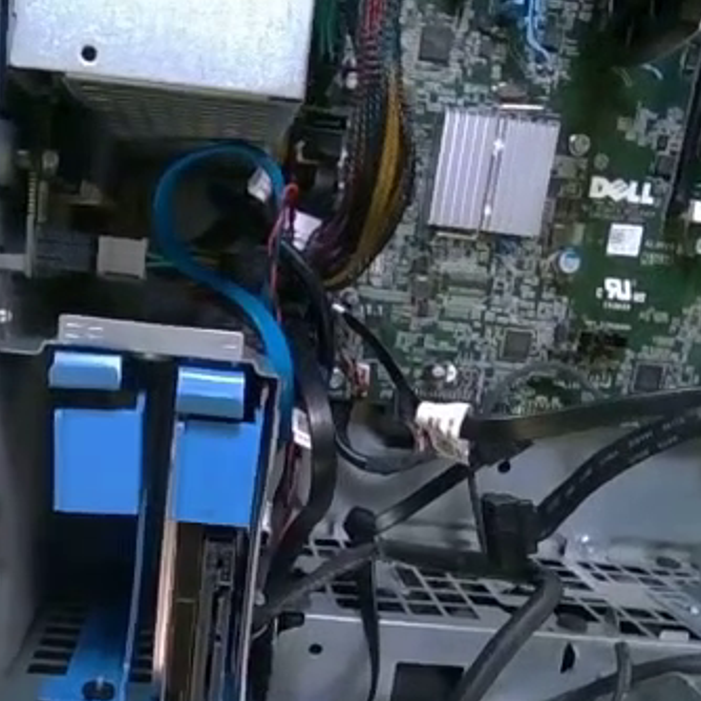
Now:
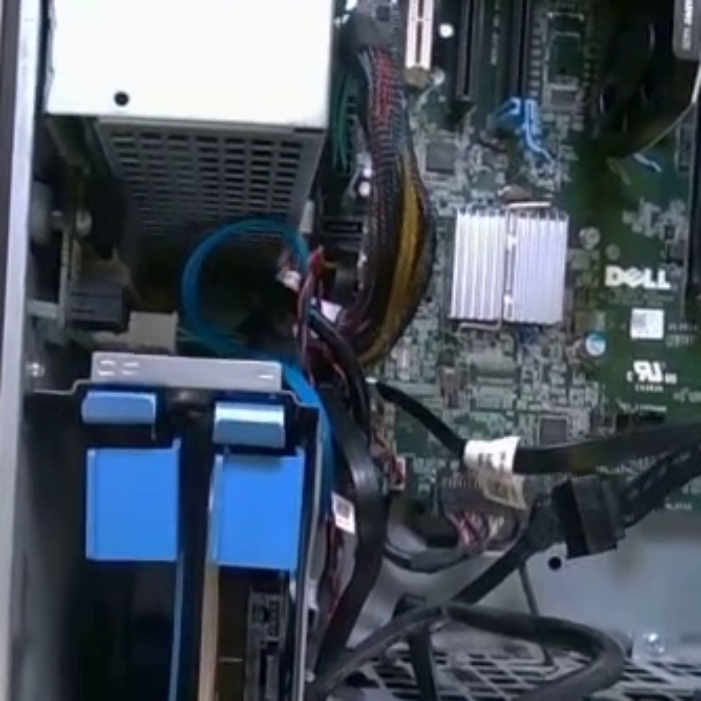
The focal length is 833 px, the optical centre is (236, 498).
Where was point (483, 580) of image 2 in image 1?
[434, 484]
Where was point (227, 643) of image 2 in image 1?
[183, 583]
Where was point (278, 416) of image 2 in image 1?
[238, 383]
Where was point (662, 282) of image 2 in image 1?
[646, 196]
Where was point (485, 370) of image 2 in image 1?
[458, 280]
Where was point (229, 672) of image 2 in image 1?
[184, 611]
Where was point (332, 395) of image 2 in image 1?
[298, 327]
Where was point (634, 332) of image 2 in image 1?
[611, 248]
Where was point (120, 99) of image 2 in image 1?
[88, 54]
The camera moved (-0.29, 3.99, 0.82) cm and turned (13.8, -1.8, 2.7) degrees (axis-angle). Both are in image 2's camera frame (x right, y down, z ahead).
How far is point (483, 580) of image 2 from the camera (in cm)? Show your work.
Same point in image 1: (434, 484)
Lens distortion: small
With the camera's turn undone = (434, 484) rotated by (-13.8, 1.8, -2.7) degrees = (471, 678)
Parallax in y = 678 - 580 = 98 px
Pixels from centre = 678 - 498 = 180 px
Depth = (focal length * move down - pixels from centre * move ahead) / parallax = (833 * 3.99 - 180 * 0.82) / 98 = (3323.67 - 147.6) / 98 = 3176.07 / 98 = 32.4 cm
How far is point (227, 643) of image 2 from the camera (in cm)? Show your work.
Same point in image 1: (183, 583)
Lens distortion: small
With the camera's turn undone = (183, 583) rotated by (-13.8, 1.8, -2.7) degrees = (216, 797)
Parallax in y = 797 - 643 = 154 px
Pixels from centre = 797 - 498 = 299 px
Depth = (focal length * move down - pixels from centre * move ahead) / parallax = (833 * 3.99 - 299 * 0.82) / 154 = (3323.67 - 245.18) / 154 = 3078.49 / 154 = 20.0 cm
